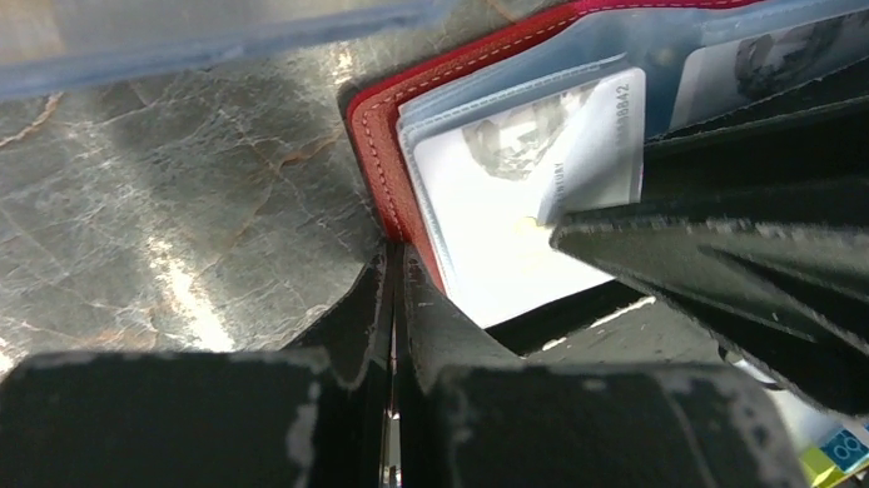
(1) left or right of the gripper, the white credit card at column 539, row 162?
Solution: I'd say right.
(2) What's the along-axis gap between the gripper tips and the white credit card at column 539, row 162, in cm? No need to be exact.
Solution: 1 cm ahead.
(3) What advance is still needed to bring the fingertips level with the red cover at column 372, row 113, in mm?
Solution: Around 9 mm to go.
